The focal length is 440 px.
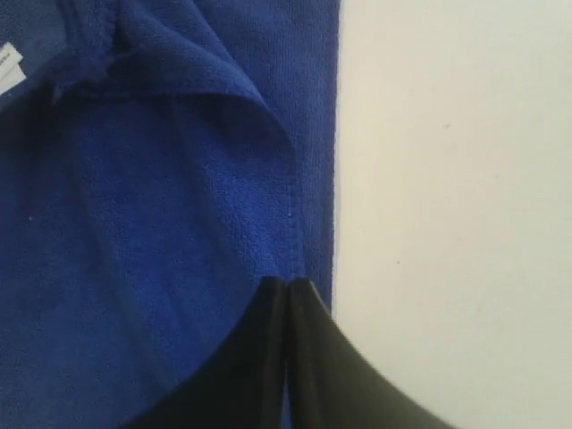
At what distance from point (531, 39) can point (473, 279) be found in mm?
97

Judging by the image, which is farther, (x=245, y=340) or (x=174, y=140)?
(x=174, y=140)

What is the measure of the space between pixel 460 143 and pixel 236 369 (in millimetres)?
141

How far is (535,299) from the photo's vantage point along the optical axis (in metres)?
0.179

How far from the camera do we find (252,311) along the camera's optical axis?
0.313ft

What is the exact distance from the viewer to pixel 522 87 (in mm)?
175

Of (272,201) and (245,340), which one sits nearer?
(245,340)

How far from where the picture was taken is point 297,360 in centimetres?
8.1

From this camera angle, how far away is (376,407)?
0.210ft

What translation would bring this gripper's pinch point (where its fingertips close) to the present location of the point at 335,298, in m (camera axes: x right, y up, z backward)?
(0.022, -0.012, -0.069)

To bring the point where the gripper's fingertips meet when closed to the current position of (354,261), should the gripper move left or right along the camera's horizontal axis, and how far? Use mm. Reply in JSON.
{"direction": "right", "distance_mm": 30}

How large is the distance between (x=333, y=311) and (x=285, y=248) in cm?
3.6

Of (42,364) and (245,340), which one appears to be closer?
(245,340)

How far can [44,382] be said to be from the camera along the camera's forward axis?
19.1 cm

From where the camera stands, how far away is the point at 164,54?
0.176 metres

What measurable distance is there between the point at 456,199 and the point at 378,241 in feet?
0.117

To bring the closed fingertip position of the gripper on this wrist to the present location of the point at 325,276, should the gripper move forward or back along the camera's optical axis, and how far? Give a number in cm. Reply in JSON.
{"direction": "forward", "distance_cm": 6.3}

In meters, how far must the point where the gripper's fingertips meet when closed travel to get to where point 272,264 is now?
0.058

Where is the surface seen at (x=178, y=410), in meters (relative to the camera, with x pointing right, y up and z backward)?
(-0.015, -0.029, -0.061)

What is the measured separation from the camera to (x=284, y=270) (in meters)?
0.178

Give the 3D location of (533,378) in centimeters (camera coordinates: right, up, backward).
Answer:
(10.1, -7.4, -18.1)

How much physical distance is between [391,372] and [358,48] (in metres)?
0.136

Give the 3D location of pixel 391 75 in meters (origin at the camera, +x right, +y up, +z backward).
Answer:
(0.044, 0.050, -0.181)

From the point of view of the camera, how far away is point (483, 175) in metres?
0.179

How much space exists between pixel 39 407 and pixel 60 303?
4.7 centimetres
